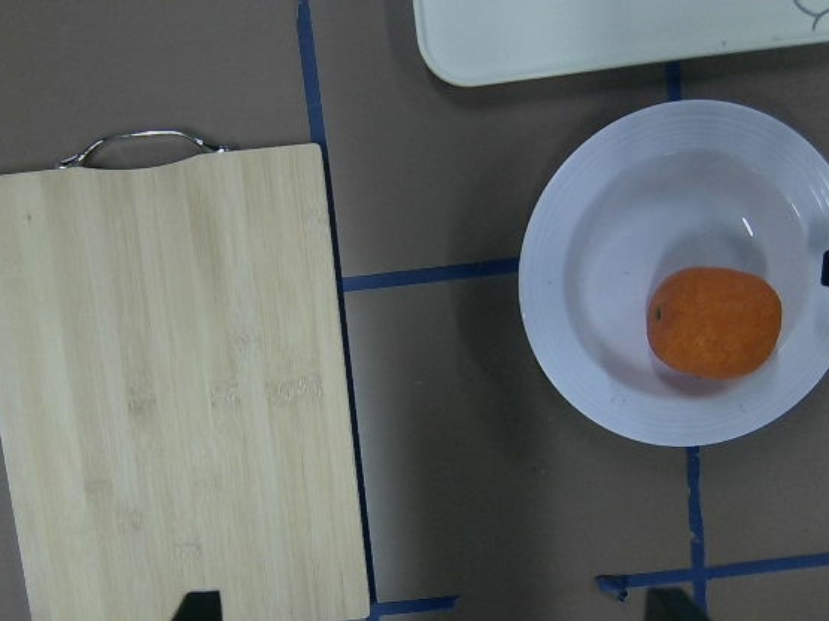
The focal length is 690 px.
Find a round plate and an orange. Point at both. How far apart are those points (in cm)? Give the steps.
Round plate: at (683, 185), depth ≈ 45.8 cm
Orange: at (713, 316), depth ≈ 41.5 cm
Difference in the image plane ≈ 9.0 cm
Depth difference = 45.8 - 41.5 = 4.3 cm
Total distance = sqrt(difference in the image plane^2 + depth difference^2) = sqrt(9.0^2 + 4.3^2) = 10.0 cm
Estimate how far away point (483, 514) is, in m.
0.498
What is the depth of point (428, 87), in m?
0.461
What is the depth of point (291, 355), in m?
0.476
